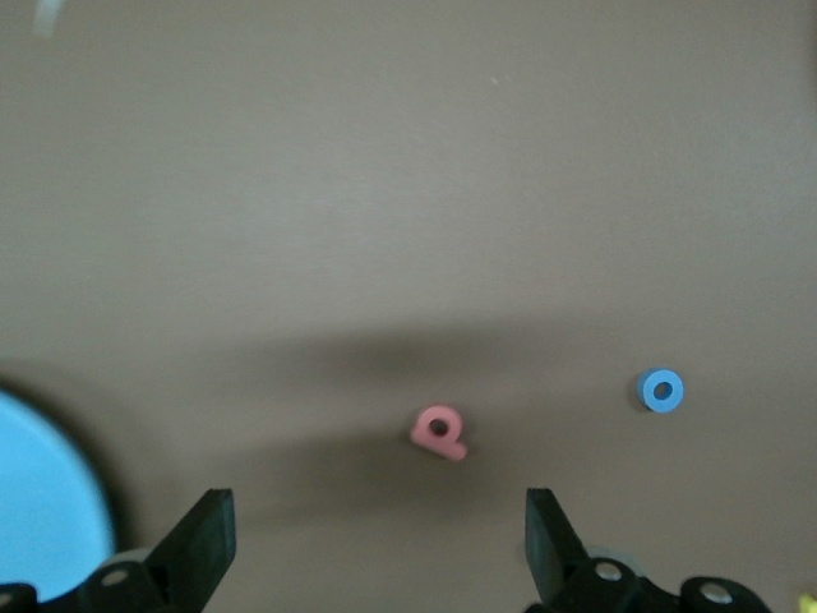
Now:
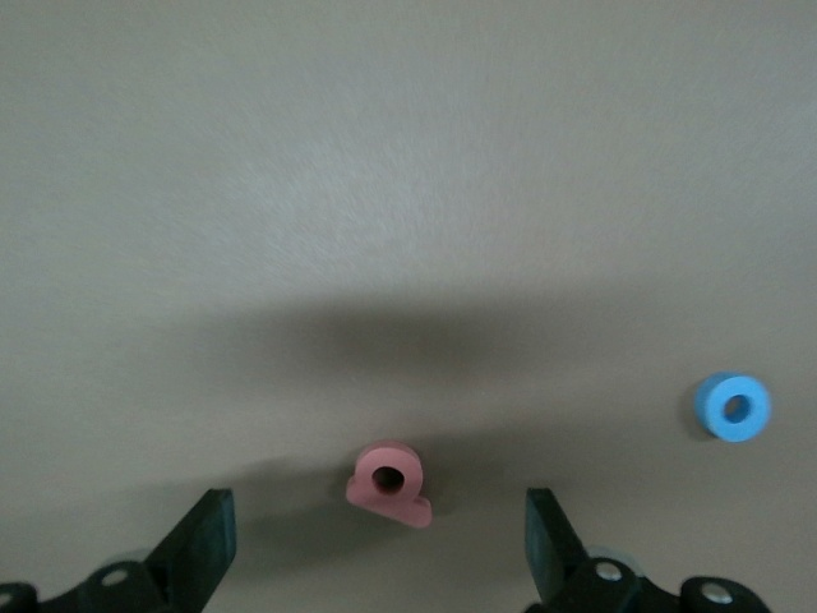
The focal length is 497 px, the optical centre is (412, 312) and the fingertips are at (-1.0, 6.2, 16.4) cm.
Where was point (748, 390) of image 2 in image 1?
[669, 378]
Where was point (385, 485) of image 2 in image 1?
[437, 430]
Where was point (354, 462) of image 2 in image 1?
[416, 416]
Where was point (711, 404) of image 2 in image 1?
[646, 388]
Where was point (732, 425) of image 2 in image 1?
[661, 402]
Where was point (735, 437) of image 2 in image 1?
[663, 409]
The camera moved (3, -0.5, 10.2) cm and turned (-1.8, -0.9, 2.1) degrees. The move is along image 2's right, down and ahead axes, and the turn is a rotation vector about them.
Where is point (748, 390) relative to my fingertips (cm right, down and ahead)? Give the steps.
Match in image 1: (669, 378)
Lens distortion: small
With the camera's turn undone = (669, 378) rotated by (1.8, 0.9, -2.1) degrees = (680, 353)
Shift in x = 680 − 748 = -68 px
Pixels from centre = 680 − 412 = 268 px
Depth = (focal length × move right − pixels from centre × move ahead) / shift = (497 × 3 − 268 × 10.2) / (-68) = (1491 − 2733.6) / (-68) = -1242.6 / (-68) = 18.3 cm
Right of the camera ≈ 12.6 cm
Down from the camera ≈ 2.9 cm
From the fingertips = (right, down, depth) − fingertips = (12.6, 2.9, 18.3) − (-1.0, 6.2, 16.4) = (13.6, -3.3, 1.9) cm
Would the fingertips close on that exact spot? no
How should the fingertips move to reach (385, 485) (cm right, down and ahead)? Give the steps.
Match in image 1: (437, 430)
Lens distortion: small
With the camera's turn undone = (437, 430) rotated by (1.8, 0.9, -2.1) degrees = (449, 413)
Shift in y = 413 − 485 = -72 px
Pixels from centre = 413 − 312 = 101 px
Depth = (focal length × move down − pixels from centre × move ahead) / shift = (497 × (-0.5) − 101 × 10.2) / (-72) = (-248.5 − 1030.2) / (-72) = -1278.7 / (-72) = 17.8 cm
Right of the camera = (x − centre x) × depth / focal length = (385 − 412) × 17.8 / 497 = -1.0 cm
Down from the camera = (y − centre y) × depth / focal length = (485 − 312) × 17.8 / 497 = 6.2 cm
From the fingertips = (right, down, depth) − fingertips = (-1.0, 6.2, 17.8) − (-1.0, 6.2, 16.4) = (0.0, 0.0, 1.4) cm
Would the fingertips close on that exact spot? maybe
